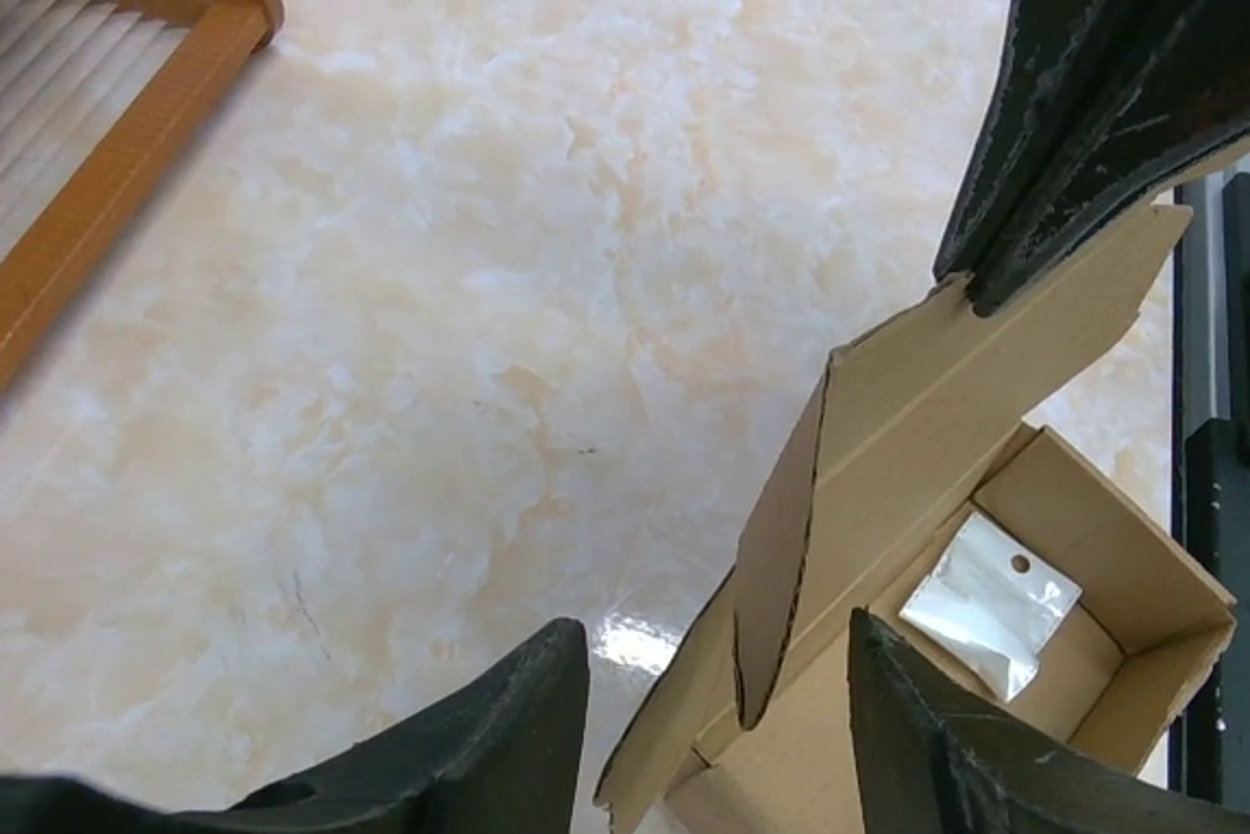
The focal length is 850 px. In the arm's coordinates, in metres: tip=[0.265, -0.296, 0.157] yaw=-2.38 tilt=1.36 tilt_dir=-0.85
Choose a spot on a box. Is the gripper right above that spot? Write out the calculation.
Box: pixel (1144, 643)
Spot straight below the gripper: (713, 633)
Error right in the image ≈ 0.188 m
Error up in the image ≈ 0.056 m
Image right, in the arm's axes = (cos(yaw), sin(yaw)) = (cos(-2.38), sin(-2.38)) = (-0.724, -0.690)
Image up, in the arm's axes = (-sin(yaw), cos(yaw)) = (0.690, -0.724)
Move = error right * image right + error up * image up = 0.188 * (-0.724, -0.690) + 0.056 * (0.690, -0.724) = (-0.097, -0.170) m
Target = tip + move = (0.265, -0.296) + (-0.097, -0.170) = (0.168, -0.466) m
Length of the move = sqrt((-0.097)^2 + (-0.170)^2) = 0.196 m
Lined up (within 0.02 m)? 0.196 >= 0.02, so no
